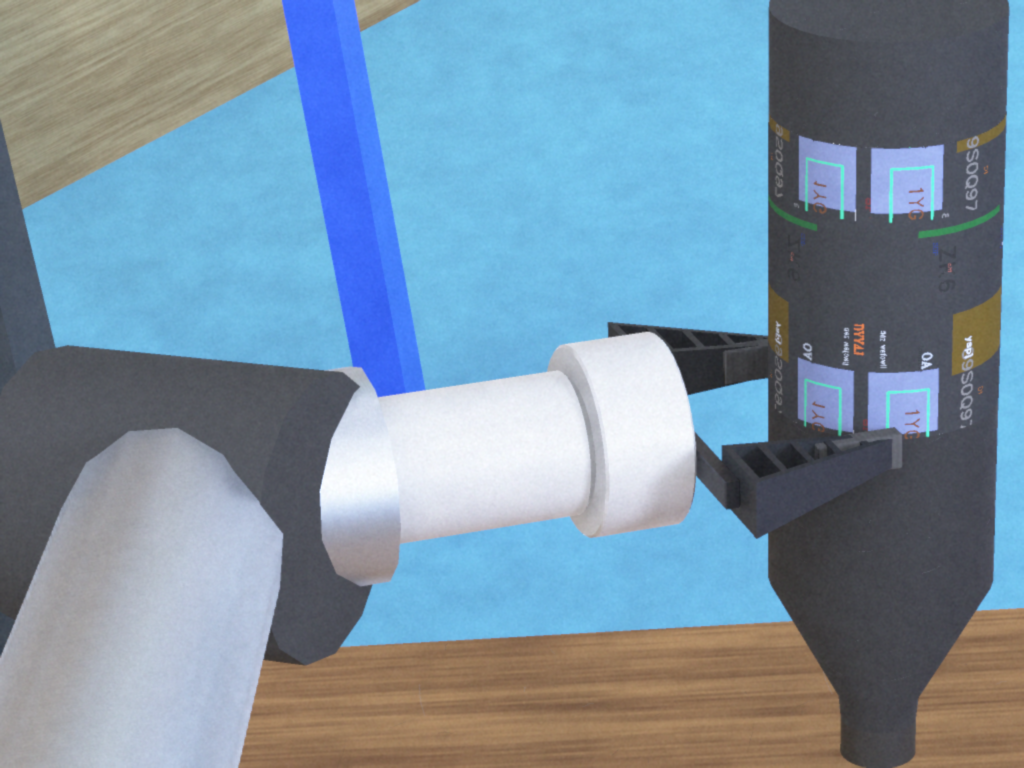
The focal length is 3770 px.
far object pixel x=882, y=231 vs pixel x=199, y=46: Pixel x=199, y=46
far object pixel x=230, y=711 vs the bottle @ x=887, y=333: The bottle @ x=887, y=333
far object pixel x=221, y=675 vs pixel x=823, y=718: Pixel x=823, y=718
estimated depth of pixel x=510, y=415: 1.38m
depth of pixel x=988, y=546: 1.45m
